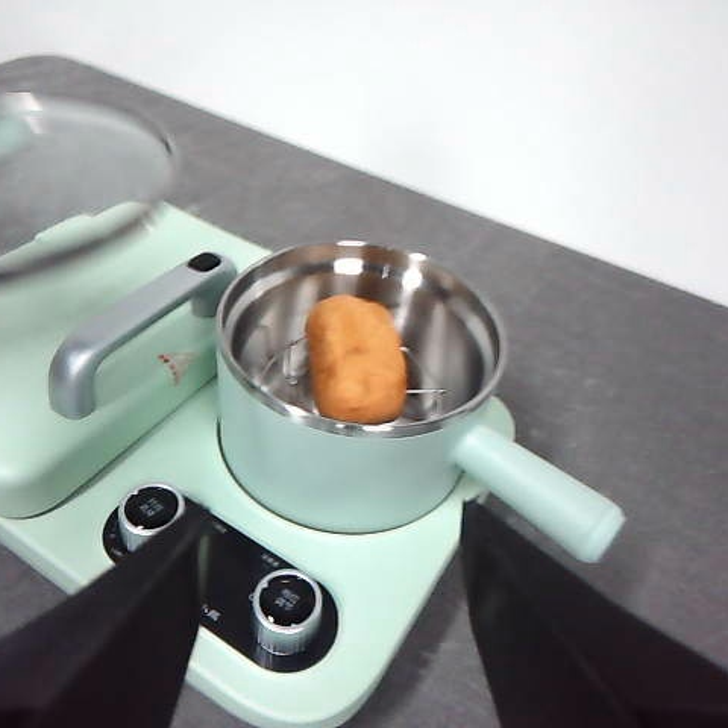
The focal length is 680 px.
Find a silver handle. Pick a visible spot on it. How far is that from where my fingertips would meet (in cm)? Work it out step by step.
Where the fingertips would meet: pixel (339, 526), depth ≈ 12.3 cm
Silver handle: pixel (125, 337), depth ≈ 36.7 cm
Forward = object depth − fingertip depth = 36.7 − 12.3 = 24.4 cm
Right of the fingertips ≈ -11.3 cm
Down from the fingertips ≈ -4.3 cm
Distance = √(forward² + right² + down²) = √(24.4² + (-11.3)² + (-4.3)²) = 27.2 cm
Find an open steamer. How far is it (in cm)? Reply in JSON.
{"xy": [337, 455], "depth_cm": 33.3}
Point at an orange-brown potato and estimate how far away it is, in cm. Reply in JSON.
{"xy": [355, 358], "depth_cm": 35.7}
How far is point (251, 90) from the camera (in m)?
0.84
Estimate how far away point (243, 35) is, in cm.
80.4
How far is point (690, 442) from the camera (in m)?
0.53
